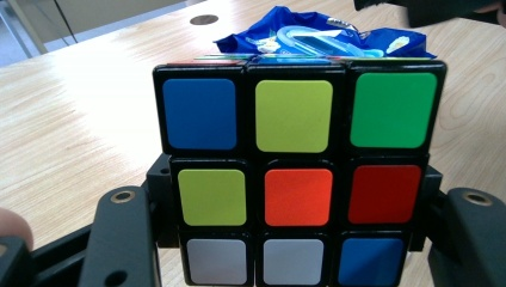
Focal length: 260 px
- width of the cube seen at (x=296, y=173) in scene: 17 millimetres.
